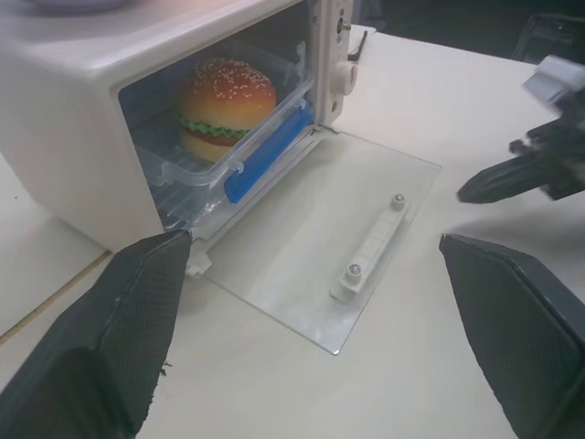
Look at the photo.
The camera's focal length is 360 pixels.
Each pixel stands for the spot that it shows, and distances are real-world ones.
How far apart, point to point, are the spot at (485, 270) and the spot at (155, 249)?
about 2.9in
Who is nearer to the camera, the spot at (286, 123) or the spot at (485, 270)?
the spot at (485, 270)
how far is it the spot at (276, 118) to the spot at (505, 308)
about 9.9in
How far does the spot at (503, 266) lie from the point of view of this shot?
about 2.9in
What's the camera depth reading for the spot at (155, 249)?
about 3.0in
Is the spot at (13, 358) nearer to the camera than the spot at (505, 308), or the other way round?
the spot at (505, 308)
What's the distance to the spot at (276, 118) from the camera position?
about 11.6in
